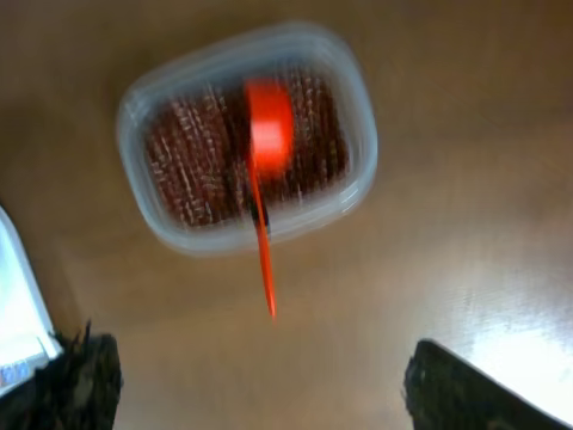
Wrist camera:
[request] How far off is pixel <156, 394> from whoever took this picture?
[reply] 13.3 inches
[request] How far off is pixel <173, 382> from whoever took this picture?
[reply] 13.2 inches
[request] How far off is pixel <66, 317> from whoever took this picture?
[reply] 13.2 inches
